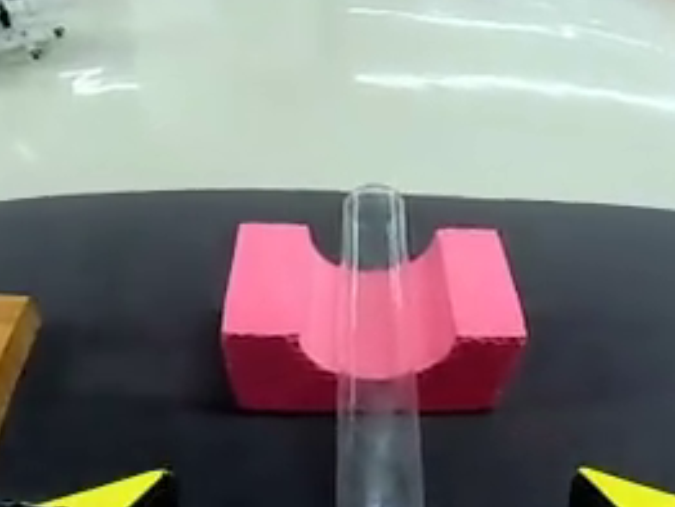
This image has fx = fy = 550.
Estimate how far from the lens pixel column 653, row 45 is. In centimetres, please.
293.0
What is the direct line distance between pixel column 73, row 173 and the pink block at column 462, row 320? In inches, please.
72.3
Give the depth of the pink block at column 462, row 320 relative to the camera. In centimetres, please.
13.9
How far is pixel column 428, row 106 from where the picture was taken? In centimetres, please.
206.1
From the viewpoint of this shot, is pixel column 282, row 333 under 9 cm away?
No
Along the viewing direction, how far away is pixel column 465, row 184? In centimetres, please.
168.9
